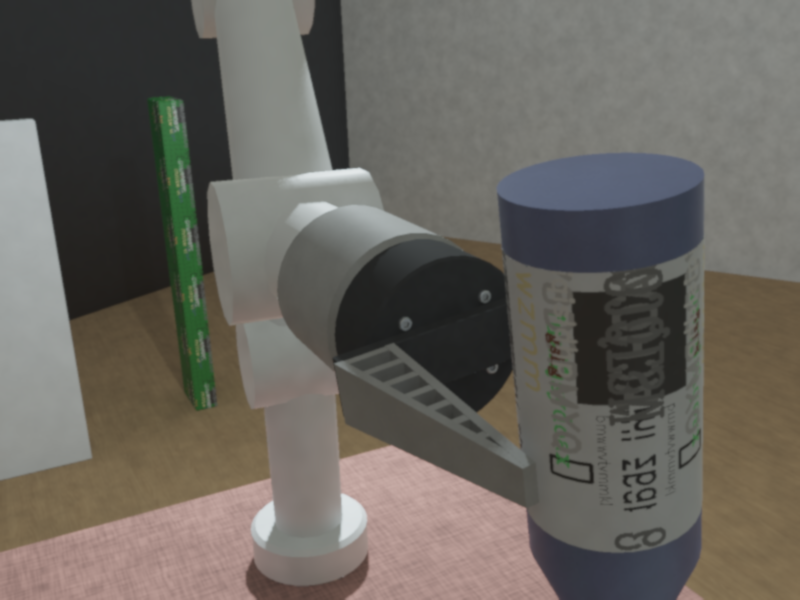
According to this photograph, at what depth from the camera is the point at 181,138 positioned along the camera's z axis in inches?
90.43

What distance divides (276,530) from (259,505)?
107 millimetres

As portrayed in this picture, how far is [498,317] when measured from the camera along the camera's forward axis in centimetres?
30.9

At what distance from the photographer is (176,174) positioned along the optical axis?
231.7 centimetres

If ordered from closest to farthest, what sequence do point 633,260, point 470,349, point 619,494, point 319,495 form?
point 633,260
point 619,494
point 470,349
point 319,495

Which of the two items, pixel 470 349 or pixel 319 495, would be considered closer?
pixel 470 349

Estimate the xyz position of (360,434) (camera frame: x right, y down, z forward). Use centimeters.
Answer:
(-11.3, 38.4, 235.7)

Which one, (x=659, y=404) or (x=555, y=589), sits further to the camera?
(x=555, y=589)

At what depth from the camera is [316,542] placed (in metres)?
0.674

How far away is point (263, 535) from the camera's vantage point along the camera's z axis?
68.6cm

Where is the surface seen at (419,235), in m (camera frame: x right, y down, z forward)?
(0.008, -0.025, 0.326)

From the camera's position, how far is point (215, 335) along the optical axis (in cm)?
316.9

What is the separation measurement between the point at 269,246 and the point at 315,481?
317 mm

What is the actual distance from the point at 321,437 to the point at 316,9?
4.036 meters

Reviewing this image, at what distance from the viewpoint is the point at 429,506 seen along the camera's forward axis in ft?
2.566

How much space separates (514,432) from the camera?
2337mm

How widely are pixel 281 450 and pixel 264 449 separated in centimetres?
168.3

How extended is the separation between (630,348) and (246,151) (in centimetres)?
31.9

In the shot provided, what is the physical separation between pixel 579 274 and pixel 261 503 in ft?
2.177

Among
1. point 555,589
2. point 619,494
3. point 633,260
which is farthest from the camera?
point 555,589

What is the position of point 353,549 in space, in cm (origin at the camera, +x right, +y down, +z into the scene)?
(-3.8, 20.6, 68.3)

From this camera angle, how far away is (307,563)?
664mm
